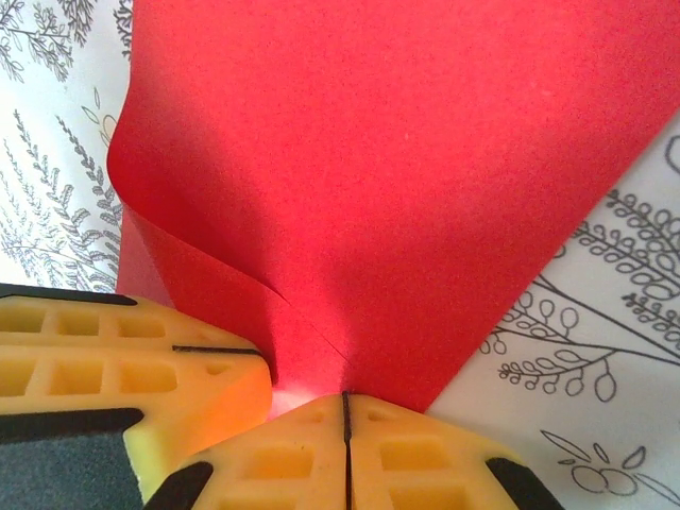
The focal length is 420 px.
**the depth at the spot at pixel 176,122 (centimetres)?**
9.1 cm from the camera.

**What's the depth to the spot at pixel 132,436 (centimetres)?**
6.5 cm from the camera.

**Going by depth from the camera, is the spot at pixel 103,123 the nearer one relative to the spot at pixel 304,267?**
nope

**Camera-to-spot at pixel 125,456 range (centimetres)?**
I'd say 6.6 cm.

